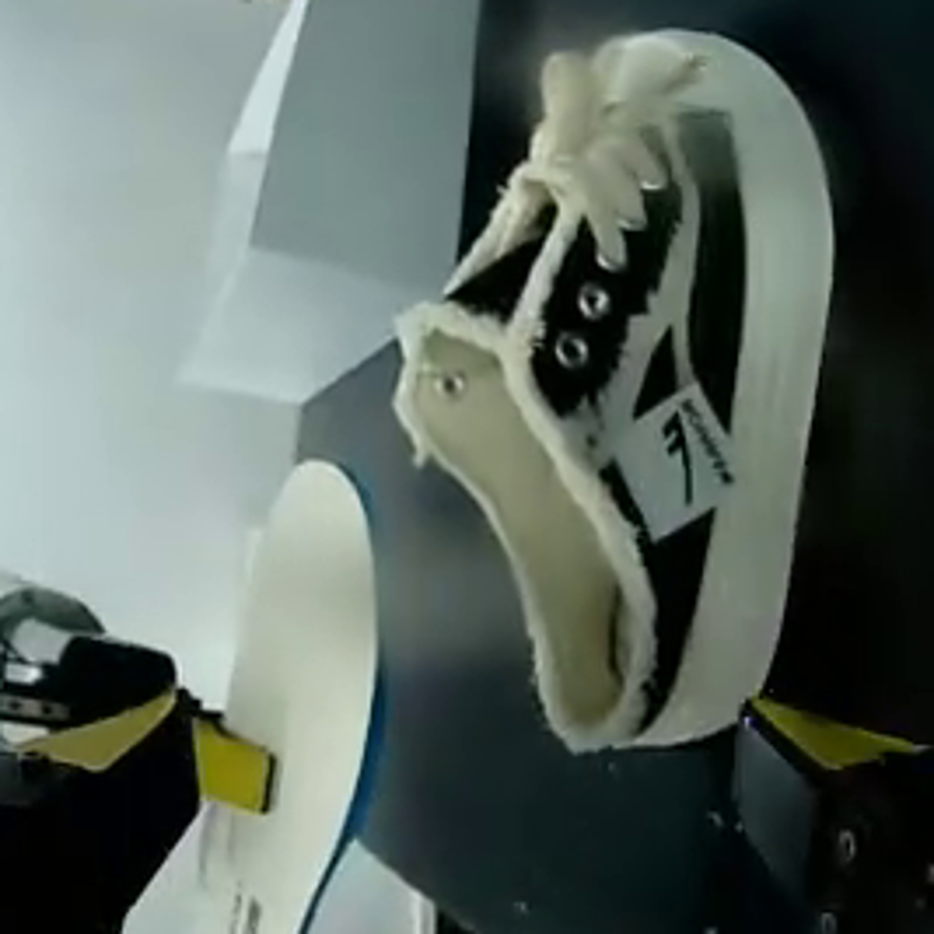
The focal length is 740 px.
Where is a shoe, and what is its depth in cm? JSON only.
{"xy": [617, 358], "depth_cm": 19.8}
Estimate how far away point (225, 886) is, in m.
0.230
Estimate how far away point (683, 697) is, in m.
0.209
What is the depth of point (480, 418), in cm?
24.7
